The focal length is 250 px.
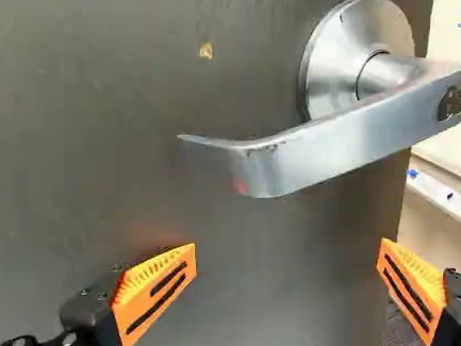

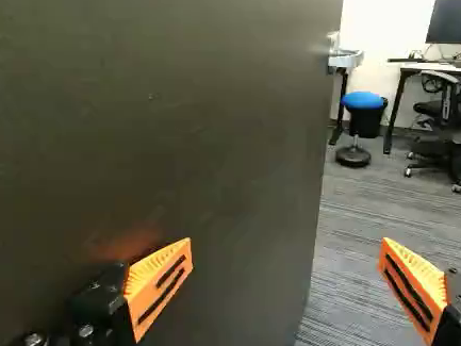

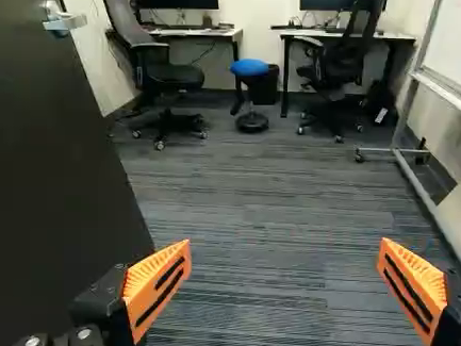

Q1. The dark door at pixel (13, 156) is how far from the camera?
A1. Approximately 546 millimetres.

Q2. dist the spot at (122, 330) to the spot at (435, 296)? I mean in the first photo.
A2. Straight line: 149 millimetres.

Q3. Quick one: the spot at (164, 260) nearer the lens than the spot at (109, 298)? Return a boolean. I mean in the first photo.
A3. False

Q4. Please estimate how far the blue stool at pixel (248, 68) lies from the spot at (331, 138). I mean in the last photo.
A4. Somewhere around 944 millimetres.

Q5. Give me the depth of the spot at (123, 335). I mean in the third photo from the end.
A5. It's 123 millimetres away.

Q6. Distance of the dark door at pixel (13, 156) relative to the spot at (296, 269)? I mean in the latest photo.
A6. Somewhere around 1067 millimetres.

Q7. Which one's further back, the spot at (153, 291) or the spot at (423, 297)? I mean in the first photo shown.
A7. I think the spot at (153, 291).

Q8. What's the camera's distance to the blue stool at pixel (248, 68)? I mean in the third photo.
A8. I'd say 2147 millimetres.

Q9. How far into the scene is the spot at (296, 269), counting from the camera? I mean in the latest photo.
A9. That's 1167 millimetres.

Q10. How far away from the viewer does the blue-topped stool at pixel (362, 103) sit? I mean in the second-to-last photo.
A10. It's 1827 millimetres away.

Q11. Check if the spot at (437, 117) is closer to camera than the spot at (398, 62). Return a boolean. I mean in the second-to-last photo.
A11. True

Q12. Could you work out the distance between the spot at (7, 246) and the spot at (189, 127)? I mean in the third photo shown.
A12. About 2205 millimetres, straight-line.

